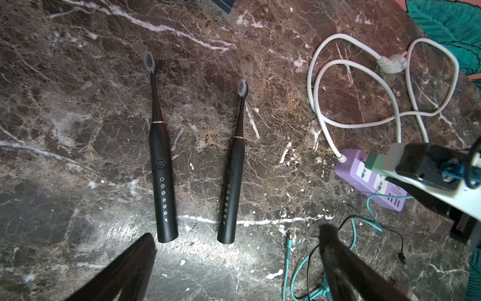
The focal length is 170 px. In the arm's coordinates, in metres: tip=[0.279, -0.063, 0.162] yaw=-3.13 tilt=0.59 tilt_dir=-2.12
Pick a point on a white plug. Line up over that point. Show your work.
White plug: pixel (393, 65)
Going straight down, the gripper lands at: (200, 187)
Error right in the picture ≈ 0.375 m
Error up in the picture ≈ 0.207 m
Picture right, in the arm's axes = (cos(yaw), sin(yaw)) = (cos(-3.13), sin(-3.13)) = (-1.000, -0.012)
Picture up, in the arm's axes = (-sin(yaw), cos(yaw)) = (0.012, -1.000)
Move = error right · picture right + error up · picture up = 0.375 · (-1.000, -0.012) + 0.207 · (0.012, -1.000) = (-0.373, -0.211) m
New position = tip + move = (0.279, -0.063) + (-0.373, -0.211) = (-0.094, -0.274) m
Distance to move = √((-0.373)² + (-0.211)²) = 0.429 m
Already lined up (within 0.02 m)? 0.429 ≥ 0.02, so no
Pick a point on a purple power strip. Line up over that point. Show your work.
Purple power strip: pixel (368, 182)
Going straight down, the gripper lands at: (200, 187)
Error right in the picture ≈ 0.288 m
Error up in the picture ≈ -0.004 m
Picture right, in the arm's axes = (cos(yaw), sin(yaw)) = (cos(-3.13), sin(-3.13)) = (-1.000, -0.012)
Picture up, in the arm's axes = (-sin(yaw), cos(yaw)) = (0.012, -1.000)
Move = error right · picture right + error up · picture up = 0.288 · (-1.000, -0.012) + (-0.004) · (0.012, -1.000) = (-0.288, 0.001) m
New position = tip + move = (0.279, -0.063) + (-0.288, 0.001) = (-0.009, -0.062) m
Distance to move = √((-0.288)² + 0.001²) = 0.288 m
Already lined up (within 0.02 m)? 0.288 ≥ 0.02, so no
